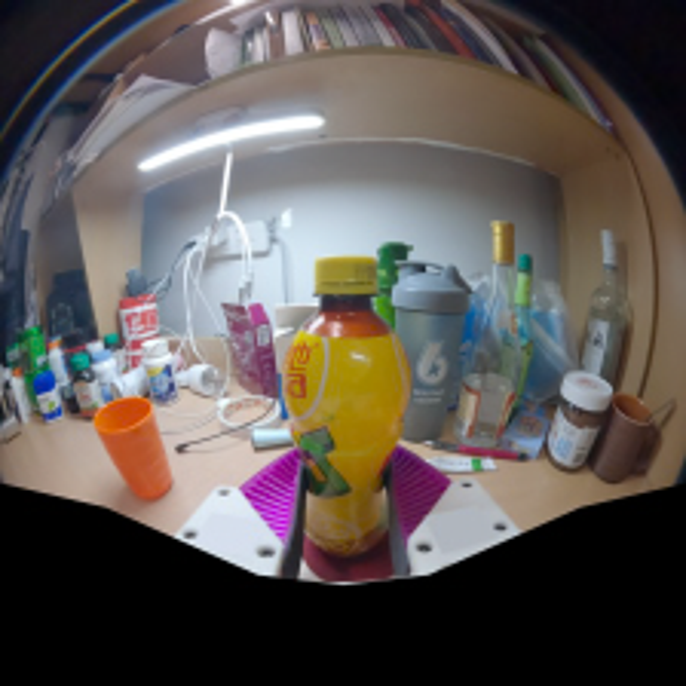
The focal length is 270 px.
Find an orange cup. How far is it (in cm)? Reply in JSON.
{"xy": [145, 463], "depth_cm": 17.8}
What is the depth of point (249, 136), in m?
0.319
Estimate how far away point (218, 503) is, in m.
0.081
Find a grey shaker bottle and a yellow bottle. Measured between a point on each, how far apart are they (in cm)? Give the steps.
Grey shaker bottle: at (433, 304), depth ≈ 27.0 cm
Yellow bottle: at (347, 375), depth ≈ 9.2 cm
Gap across the image ≈ 10.5 cm
Depth gap = 27.0 − 9.2 = 17.8 cm
Total distance = √(gap across the image² + depth gap²) = √(10.5² + 17.8²) = 20.7 cm
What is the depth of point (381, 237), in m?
0.551
